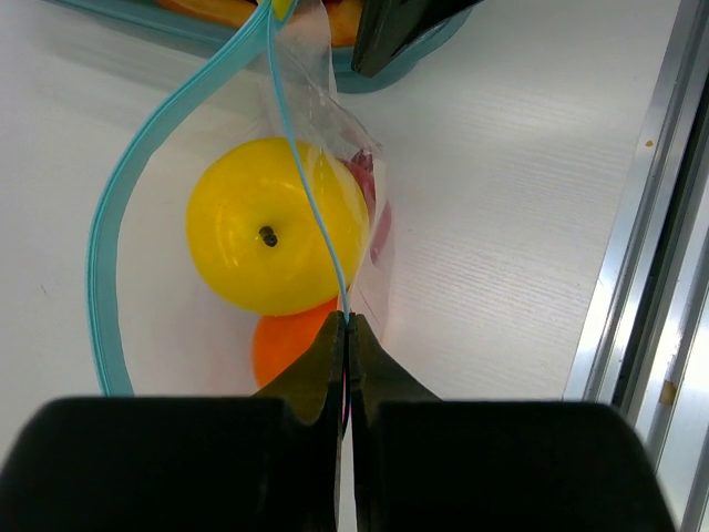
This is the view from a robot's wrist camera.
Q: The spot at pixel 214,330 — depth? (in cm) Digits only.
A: 31.4
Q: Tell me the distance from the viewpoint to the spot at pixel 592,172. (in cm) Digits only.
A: 28.8
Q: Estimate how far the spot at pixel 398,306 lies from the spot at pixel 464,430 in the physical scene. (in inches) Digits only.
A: 10.5
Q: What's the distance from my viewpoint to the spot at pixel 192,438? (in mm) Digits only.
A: 31
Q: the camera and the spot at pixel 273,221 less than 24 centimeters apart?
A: Yes.
